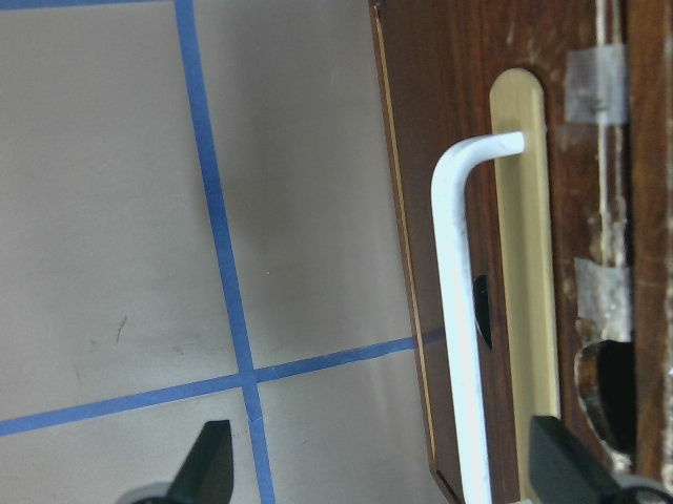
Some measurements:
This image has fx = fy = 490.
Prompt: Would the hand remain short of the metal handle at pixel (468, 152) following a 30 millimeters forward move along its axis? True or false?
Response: false

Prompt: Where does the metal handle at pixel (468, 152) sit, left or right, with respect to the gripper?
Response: Right for the metal handle at pixel (468, 152).

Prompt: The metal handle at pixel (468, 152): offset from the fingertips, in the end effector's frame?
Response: Move 31 millimeters to the right, 91 millimeters up and 14 millimeters forward.

